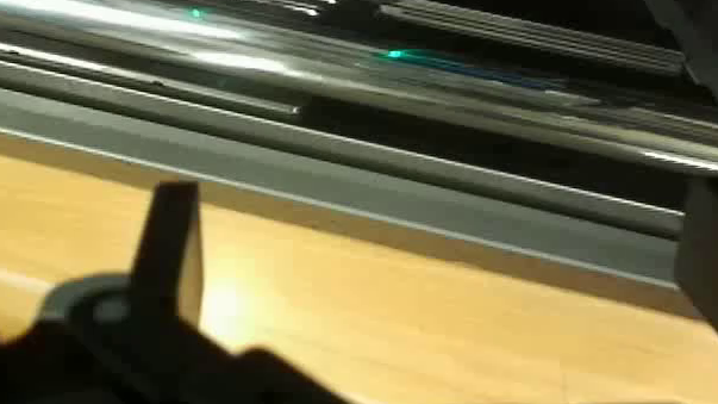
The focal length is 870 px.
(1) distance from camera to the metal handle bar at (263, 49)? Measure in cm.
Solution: about 31.6 cm
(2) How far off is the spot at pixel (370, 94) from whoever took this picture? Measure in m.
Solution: about 0.310 m
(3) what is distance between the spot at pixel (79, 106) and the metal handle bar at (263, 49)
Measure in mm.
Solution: about 91 mm
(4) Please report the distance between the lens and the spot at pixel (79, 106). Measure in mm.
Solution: about 354 mm
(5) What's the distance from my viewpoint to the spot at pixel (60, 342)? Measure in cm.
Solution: about 11.2 cm
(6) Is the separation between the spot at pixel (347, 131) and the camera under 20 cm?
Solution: no
